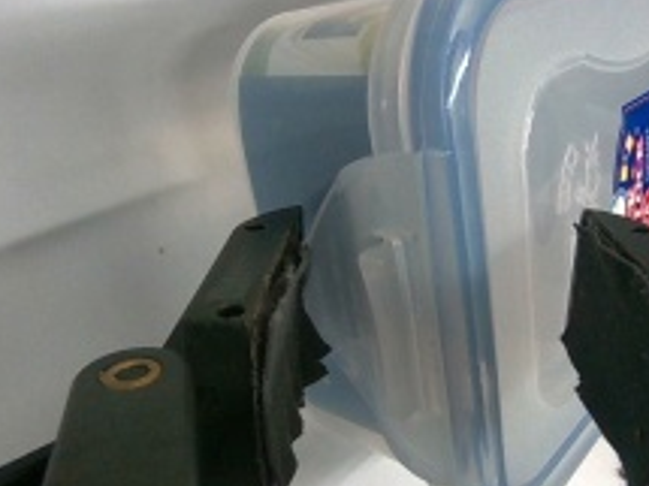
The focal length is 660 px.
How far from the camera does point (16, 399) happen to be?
107 mm

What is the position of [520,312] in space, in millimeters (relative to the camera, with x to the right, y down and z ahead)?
(27, 10, 89)

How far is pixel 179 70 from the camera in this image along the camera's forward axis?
0.137 m

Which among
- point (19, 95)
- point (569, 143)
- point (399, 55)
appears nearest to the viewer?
point (399, 55)

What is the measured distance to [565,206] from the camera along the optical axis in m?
0.096

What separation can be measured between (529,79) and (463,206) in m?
0.022

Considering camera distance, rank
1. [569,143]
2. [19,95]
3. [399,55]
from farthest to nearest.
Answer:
[19,95], [569,143], [399,55]

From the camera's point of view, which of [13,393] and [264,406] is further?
[13,393]

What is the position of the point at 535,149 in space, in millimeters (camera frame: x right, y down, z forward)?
(30, -13, 89)

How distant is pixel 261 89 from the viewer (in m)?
0.107

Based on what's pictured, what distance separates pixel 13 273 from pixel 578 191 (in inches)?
3.59

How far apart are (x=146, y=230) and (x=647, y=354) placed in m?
0.089

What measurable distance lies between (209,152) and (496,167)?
0.235 feet

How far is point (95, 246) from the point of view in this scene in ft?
0.393

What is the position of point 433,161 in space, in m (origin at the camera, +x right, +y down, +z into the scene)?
(0.013, -0.009, 0.075)

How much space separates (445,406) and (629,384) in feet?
0.077

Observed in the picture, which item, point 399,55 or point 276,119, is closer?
point 399,55

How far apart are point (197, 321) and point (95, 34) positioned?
0.259ft

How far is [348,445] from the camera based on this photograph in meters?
0.142

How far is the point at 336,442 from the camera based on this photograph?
14.0cm

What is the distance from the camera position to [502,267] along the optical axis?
85mm

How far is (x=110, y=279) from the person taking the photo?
120 mm

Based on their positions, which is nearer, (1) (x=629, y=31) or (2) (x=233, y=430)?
(2) (x=233, y=430)
